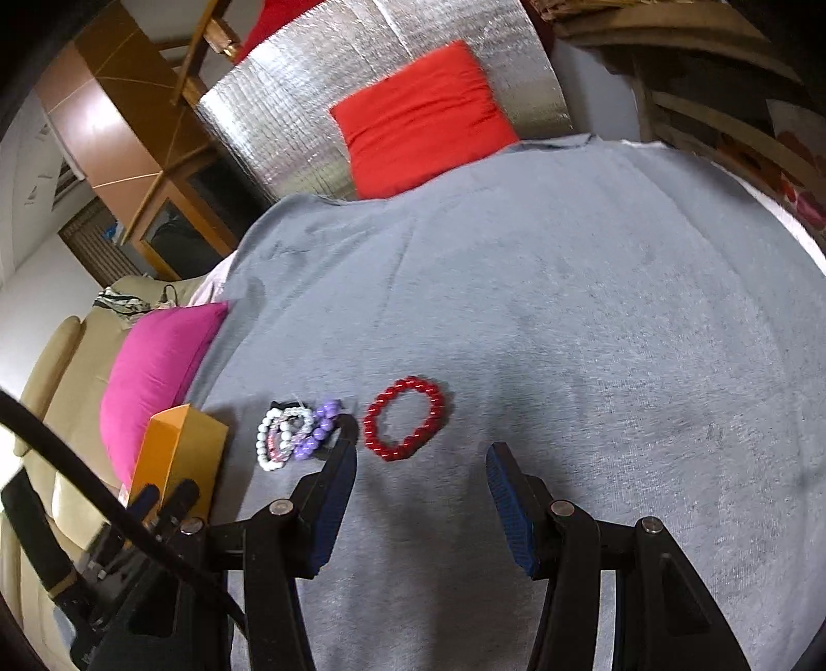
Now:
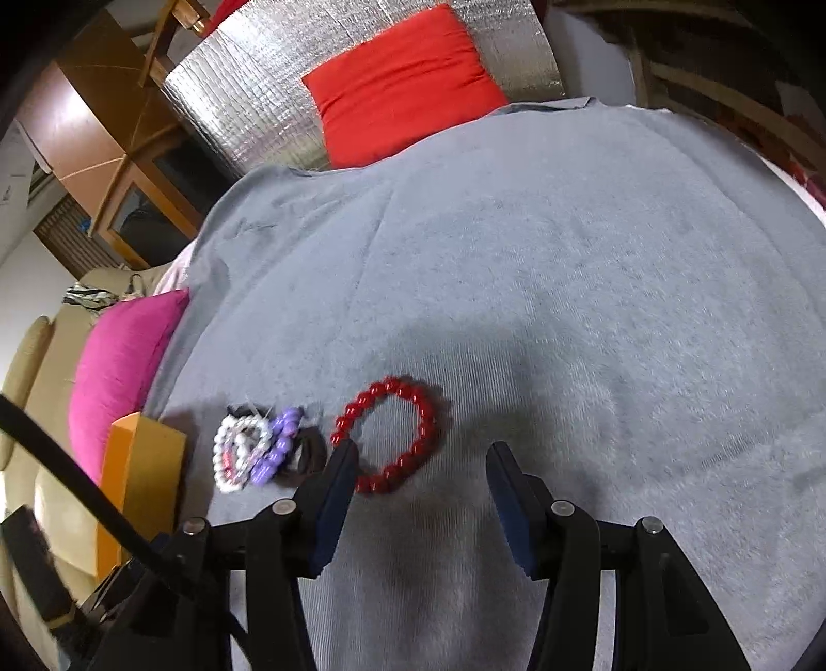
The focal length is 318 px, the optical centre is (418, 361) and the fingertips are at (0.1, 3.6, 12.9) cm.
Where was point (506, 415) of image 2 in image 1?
[493, 402]
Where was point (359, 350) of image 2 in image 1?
[387, 358]
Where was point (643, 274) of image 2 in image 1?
[607, 299]
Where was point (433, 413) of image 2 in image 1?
[441, 401]
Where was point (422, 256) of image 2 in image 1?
[437, 286]
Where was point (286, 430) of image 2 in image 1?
[328, 414]
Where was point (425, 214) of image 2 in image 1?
[441, 251]
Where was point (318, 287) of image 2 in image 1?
[351, 309]
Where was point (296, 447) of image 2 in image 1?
[334, 429]
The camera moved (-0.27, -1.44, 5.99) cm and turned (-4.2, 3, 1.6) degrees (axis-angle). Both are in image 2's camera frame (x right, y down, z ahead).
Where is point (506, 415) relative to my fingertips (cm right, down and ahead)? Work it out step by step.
Match in image 1: (493, 402)
Lens distortion: small
With the camera's turn undone = (493, 402) rotated by (4.2, -3, -1.6) degrees = (476, 376)
Disparity in y = 376 - 415 = -39 px
Pixels from centre = 376 - 361 = 15 px
Depth = (focal length × move down - pixels from centre × move ahead) / disparity = (318 × (-1.44) - 15 × 5.99) / (-39) = (-457.92 - 89.85) / (-39) = -547.77 / (-39) = 14.0 cm
Right of the camera ≈ 4.1 cm
Down from the camera ≈ 2.5 cm
Offset = (right, down, depth) - fingertips = (4.1, 2.5, 14.0) - (0.1, 3.6, 12.9) = (4.0, -1.1, 1.1) cm
Would the fingertips close on that exact spot? maybe
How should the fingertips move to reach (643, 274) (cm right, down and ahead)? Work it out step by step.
Match in image 1: (607, 299)
Lens distortion: too large to triangulate
Depth by eye ≈ 14.3 cm
Right of the camera ≈ 12.9 cm
Down from the camera ≈ -5.0 cm
Offset = (right, down, depth) - fingertips = (12.9, -5.0, 14.3) - (0.1, 3.6, 12.9) = (12.8, -8.6, 1.4) cm
Would the fingertips close on that exact spot? no
